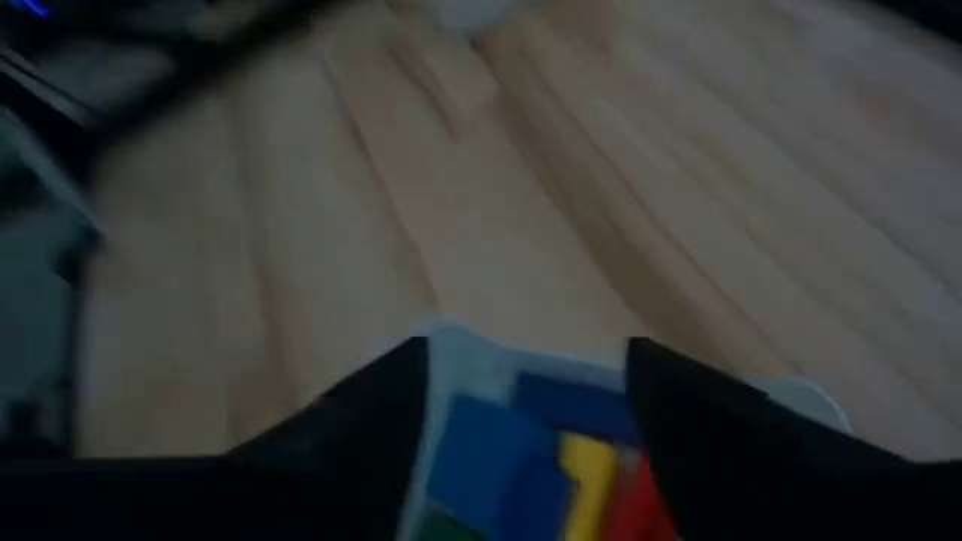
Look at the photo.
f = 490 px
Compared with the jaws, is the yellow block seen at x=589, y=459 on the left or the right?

Right.

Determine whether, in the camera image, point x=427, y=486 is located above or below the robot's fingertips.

Below.

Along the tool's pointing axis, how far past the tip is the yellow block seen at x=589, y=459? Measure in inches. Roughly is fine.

4 in.

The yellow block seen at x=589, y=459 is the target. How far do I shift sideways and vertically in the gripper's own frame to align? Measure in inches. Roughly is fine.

2 in right / 4 in down.

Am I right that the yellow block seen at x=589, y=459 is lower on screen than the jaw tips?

Yes.

